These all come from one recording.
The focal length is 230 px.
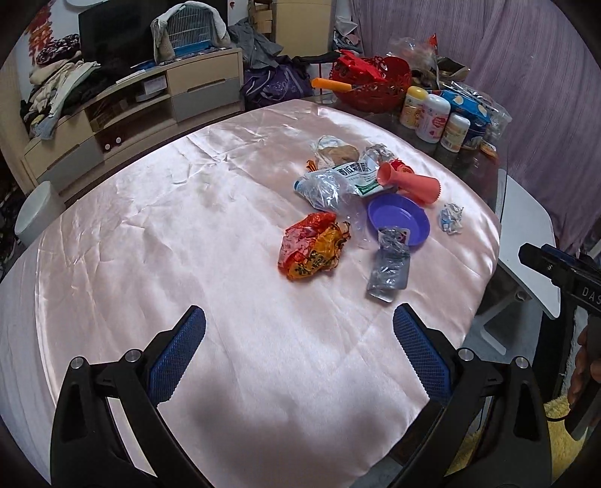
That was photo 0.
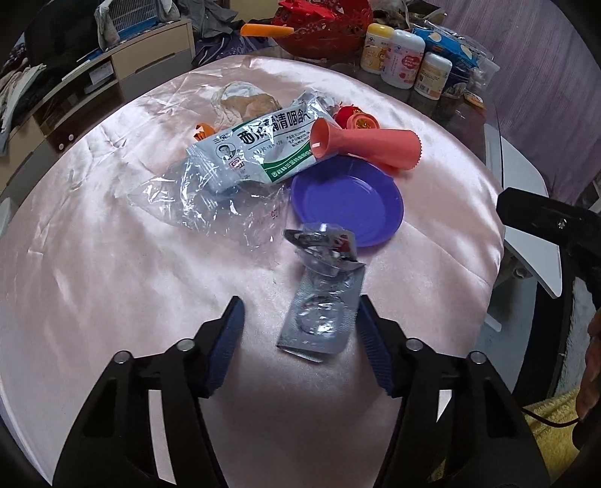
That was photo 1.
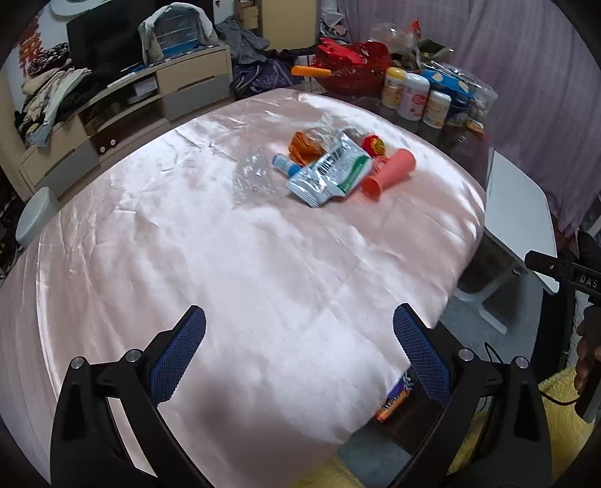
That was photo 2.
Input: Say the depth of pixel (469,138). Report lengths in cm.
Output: ~41.9 cm
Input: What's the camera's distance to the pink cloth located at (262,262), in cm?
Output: ~20.8 cm
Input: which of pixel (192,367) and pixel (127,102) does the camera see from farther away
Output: pixel (127,102)
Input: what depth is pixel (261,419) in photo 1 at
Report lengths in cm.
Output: ~9.3 cm
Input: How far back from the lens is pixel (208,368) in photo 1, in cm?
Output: ~6.7 cm
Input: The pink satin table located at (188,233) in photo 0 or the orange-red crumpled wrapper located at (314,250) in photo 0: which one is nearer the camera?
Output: the orange-red crumpled wrapper
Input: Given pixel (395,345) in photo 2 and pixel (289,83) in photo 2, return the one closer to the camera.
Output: pixel (395,345) in photo 2
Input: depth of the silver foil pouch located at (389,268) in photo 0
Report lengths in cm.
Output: ~20.3 cm
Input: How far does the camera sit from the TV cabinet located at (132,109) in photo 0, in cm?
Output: ~90.0 cm
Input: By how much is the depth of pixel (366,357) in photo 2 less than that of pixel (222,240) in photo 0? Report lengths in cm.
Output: 7.2 cm
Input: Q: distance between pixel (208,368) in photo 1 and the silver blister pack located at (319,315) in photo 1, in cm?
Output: ~5.9 cm
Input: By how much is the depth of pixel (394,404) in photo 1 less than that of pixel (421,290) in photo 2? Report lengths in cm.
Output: 9.3 cm
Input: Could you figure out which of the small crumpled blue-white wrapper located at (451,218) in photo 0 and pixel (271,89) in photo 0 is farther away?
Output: pixel (271,89) in photo 0
